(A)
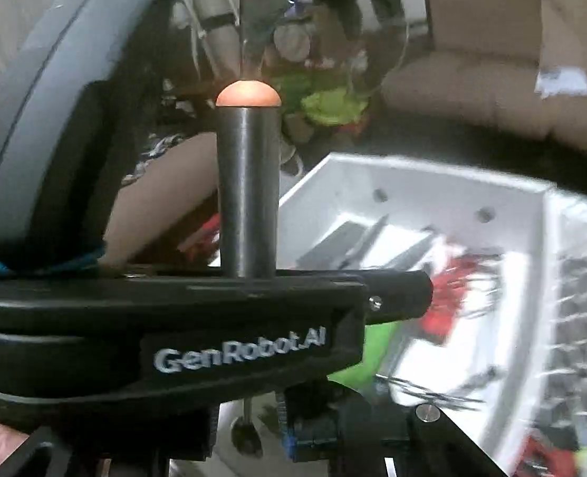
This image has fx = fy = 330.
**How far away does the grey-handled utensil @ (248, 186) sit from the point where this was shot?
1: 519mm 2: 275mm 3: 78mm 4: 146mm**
3

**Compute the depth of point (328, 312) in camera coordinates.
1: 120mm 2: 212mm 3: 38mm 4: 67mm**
4

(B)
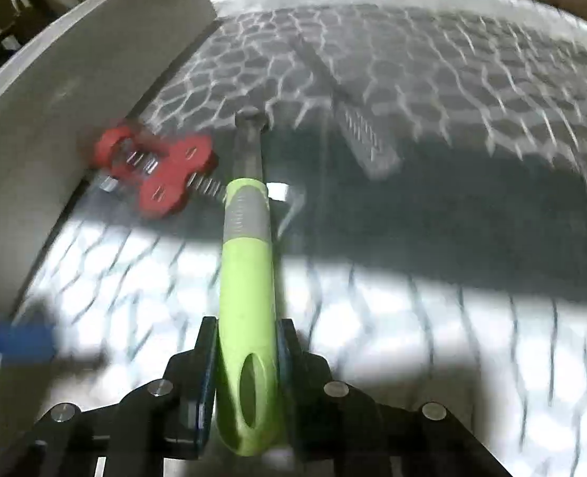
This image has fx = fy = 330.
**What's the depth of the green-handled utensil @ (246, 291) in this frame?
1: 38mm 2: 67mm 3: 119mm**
3

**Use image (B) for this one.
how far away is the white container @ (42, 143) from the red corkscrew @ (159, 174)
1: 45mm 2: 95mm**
2

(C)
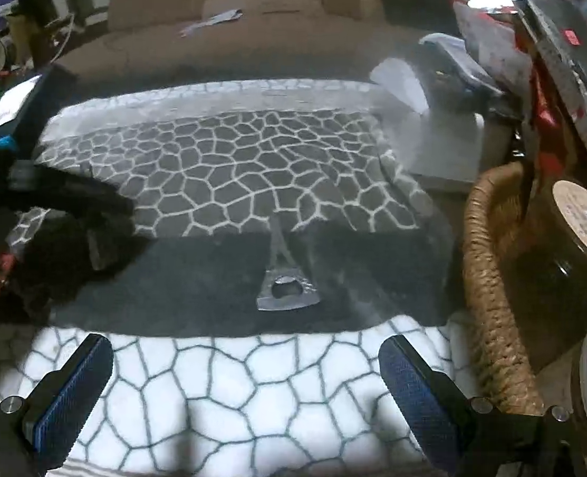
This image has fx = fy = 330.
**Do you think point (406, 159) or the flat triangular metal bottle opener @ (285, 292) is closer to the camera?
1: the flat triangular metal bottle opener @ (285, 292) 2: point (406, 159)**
1

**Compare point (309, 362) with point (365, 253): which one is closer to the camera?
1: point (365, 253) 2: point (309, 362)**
2

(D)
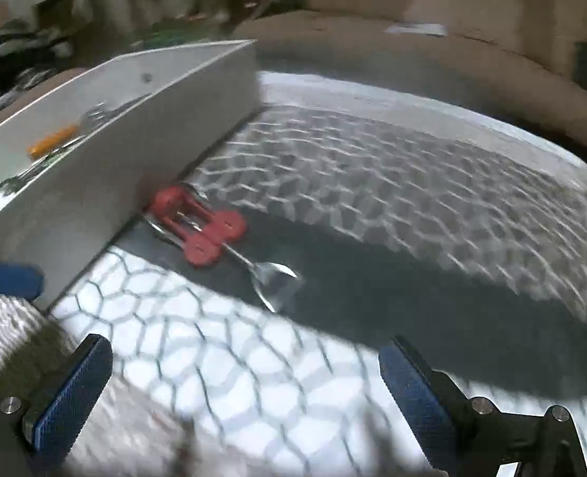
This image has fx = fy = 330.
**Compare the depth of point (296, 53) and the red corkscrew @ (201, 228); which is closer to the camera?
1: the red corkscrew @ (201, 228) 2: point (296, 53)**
1

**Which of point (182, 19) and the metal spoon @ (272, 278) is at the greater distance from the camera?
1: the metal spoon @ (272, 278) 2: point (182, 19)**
2

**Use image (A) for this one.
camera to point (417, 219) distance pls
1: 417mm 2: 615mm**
1

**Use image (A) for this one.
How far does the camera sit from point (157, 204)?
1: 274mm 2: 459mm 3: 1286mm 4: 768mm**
4

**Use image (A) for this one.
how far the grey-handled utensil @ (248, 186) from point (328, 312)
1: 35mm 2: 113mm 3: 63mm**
1

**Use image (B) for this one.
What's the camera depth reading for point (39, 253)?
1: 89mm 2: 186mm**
2

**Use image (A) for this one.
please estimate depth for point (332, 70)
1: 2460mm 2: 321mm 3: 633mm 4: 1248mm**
4

